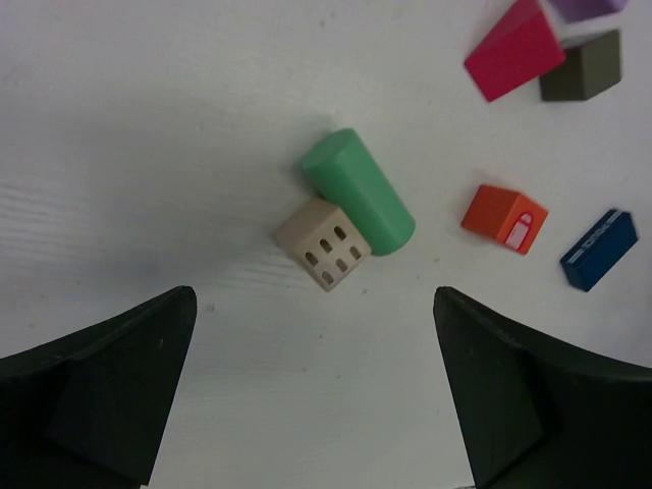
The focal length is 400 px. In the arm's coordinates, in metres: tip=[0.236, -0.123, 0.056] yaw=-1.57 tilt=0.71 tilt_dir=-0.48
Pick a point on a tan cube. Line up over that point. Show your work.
Tan cube: at (320, 236)
Spot straight below the gripper: (271, 272)
Gap right in the image ~ 0.015 m
Gap up in the image ~ 0.023 m
Image right, in the arm's axes = (cos(yaw), sin(yaw)) = (cos(-1.57), sin(-1.57)) = (0.001, -1.000)
Image up, in the arm's axes = (-sin(yaw), cos(yaw)) = (1.000, 0.001)
Move = gap right * image right + gap up * image up = 0.015 * (0.001, -1.000) + 0.023 * (1.000, 0.001) = (0.023, -0.015) m
Goal = tip + move = (0.236, -0.123) + (0.023, -0.015) = (0.259, -0.138) m
Distance to move = sqrt(0.023**2 + (-0.015)**2) = 0.027 m
Lined up to begin with (within 0.02 m)? 0.027 >= 0.02, so no
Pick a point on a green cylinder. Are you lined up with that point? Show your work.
Green cylinder: at (340, 167)
Spot straight below the gripper: (271, 272)
Gap right in the image ~ 0.024 m
Gap up in the image ~ 0.053 m
Image right, in the arm's axes = (cos(yaw), sin(yaw)) = (cos(-1.57), sin(-1.57)) = (0.001, -1.000)
Image up, in the arm's axes = (-sin(yaw), cos(yaw)) = (1.000, 0.001)
Move = gap right * image right + gap up * image up = 0.024 * (0.001, -1.000) + 0.053 * (1.000, 0.001) = (0.053, -0.024) m
Goal = tip + move = (0.236, -0.123) + (0.053, -0.024) = (0.289, -0.147) m
Distance to move = sqrt(0.053**2 + (-0.024)**2) = 0.058 m
Lined up (within 0.02 m)? 0.058 >= 0.02, so no
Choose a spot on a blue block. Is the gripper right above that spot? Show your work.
Blue block: at (612, 236)
Spot straight below the gripper: (271, 272)
Gap right in the image ~ 0.248 m
Gap up in the image ~ 0.004 m
Image right, in the arm's axes = (cos(yaw), sin(yaw)) = (cos(-1.57), sin(-1.57)) = (0.001, -1.000)
Image up, in the arm's axes = (-sin(yaw), cos(yaw)) = (1.000, 0.001)
Move = gap right * image right + gap up * image up = 0.248 * (0.001, -1.000) + 0.004 * (1.000, 0.001) = (0.004, -0.248) m
Goal = tip + move = (0.236, -0.123) + (0.004, -0.248) = (0.240, -0.371) m
Distance to move = sqrt(0.004**2 + (-0.248)**2) = 0.248 m
Lined up (within 0.02 m)? 0.248 >= 0.02, so no
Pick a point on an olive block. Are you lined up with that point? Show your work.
Olive block: at (589, 71)
Spot straight below the gripper: (271, 272)
Gap right in the image ~ 0.167 m
Gap up in the image ~ 0.104 m
Image right, in the arm's axes = (cos(yaw), sin(yaw)) = (cos(-1.57), sin(-1.57)) = (0.001, -1.000)
Image up, in the arm's axes = (-sin(yaw), cos(yaw)) = (1.000, 0.001)
Move = gap right * image right + gap up * image up = 0.167 * (0.001, -1.000) + 0.104 * (1.000, 0.001) = (0.104, -0.167) m
Goal = tip + move = (0.236, -0.123) + (0.104, -0.167) = (0.340, -0.290) m
Distance to move = sqrt(0.104**2 + (-0.167)**2) = 0.197 m
Lined up (within 0.02 m)? 0.197 >= 0.02, so no
